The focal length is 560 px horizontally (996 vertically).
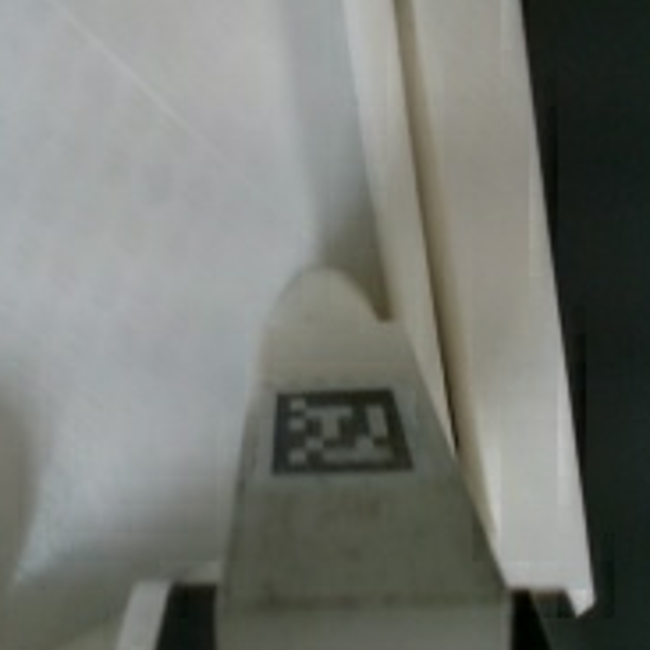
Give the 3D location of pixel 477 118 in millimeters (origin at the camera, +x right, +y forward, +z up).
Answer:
(31, 116, 24)

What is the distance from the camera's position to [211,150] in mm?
136

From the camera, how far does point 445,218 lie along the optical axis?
0.119 m

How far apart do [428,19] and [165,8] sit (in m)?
0.061

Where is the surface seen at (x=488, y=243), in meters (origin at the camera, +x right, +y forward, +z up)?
(0.034, 0.120, 0.010)

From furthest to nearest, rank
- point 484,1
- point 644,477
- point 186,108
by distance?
1. point 644,477
2. point 186,108
3. point 484,1

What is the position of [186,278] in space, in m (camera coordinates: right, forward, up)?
(-0.035, 0.141, 0.007)

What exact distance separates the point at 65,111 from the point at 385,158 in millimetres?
76

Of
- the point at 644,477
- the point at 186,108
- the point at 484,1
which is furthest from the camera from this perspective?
the point at 644,477

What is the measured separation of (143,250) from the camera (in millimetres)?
139

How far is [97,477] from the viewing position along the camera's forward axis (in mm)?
146

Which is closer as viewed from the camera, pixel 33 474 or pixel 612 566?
pixel 33 474

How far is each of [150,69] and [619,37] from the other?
11.5cm

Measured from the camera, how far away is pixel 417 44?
113mm

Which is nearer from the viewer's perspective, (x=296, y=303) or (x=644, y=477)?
(x=296, y=303)

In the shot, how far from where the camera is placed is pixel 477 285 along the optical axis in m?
0.121

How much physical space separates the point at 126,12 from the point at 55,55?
0.018 m

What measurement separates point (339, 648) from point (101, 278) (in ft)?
0.331

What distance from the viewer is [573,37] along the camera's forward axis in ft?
0.465

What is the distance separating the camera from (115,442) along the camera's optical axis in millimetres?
145

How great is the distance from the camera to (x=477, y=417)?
12.6 cm
